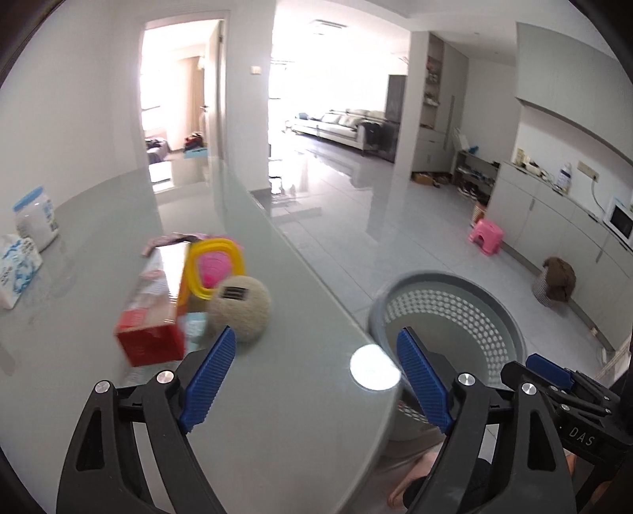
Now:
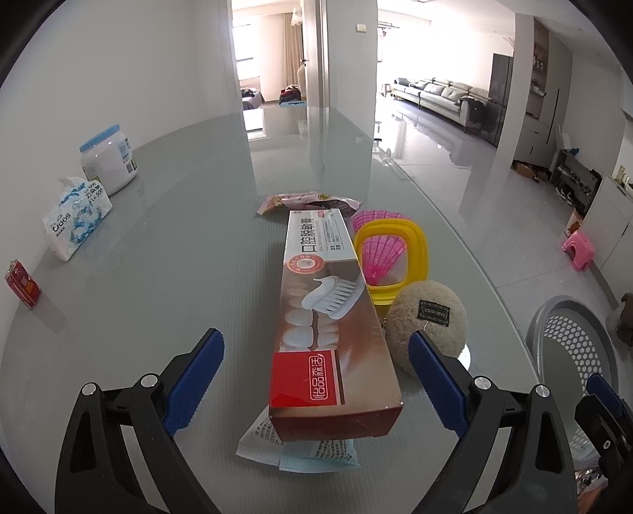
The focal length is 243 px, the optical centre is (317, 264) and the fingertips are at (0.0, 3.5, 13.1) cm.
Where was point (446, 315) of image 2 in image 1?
[241, 293]
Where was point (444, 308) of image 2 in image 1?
[241, 290]
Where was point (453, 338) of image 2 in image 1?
[248, 308]
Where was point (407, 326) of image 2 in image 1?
[214, 304]
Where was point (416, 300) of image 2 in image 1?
[222, 287]
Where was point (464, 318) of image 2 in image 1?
[265, 295]
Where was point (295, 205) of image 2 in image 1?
[163, 243]
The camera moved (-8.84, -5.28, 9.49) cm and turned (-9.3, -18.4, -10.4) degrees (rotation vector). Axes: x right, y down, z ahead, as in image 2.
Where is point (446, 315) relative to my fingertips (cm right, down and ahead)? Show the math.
Same point in image 1: (241, 293)
Lens distortion: too large to triangulate
Depth: about 15.3 cm
Right of the camera: about 9.2 cm
Down from the camera: about 3.6 cm
Offset = (right, down, depth) - fingertips = (9.2, 3.6, 15.3) - (0.0, 3.5, 13.1) = (9.2, 0.1, 2.2) cm
If I closed now, would that point be between the fingertips? no
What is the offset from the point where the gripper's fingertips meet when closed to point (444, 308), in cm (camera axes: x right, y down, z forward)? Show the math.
Same point in image 1: (241, 290)
Lens distortion: too large to triangulate
Depth: about 15.6 cm
Right of the camera: about 9.2 cm
Down from the camera: about 3.2 cm
Offset = (right, down, depth) - fingertips = (9.2, 3.2, 15.6) - (0.0, 3.5, 13.1) = (9.2, -0.3, 2.5) cm
If I closed now, would that point be between the fingertips? no
